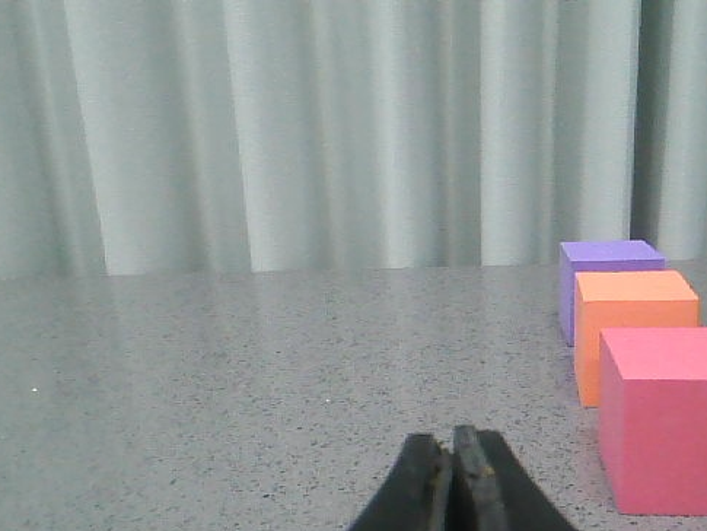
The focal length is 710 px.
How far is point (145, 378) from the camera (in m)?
0.454
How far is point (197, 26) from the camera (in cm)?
66.4
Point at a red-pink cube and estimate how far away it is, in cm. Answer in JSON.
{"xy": [690, 412], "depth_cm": 28.0}
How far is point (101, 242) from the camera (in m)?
0.715
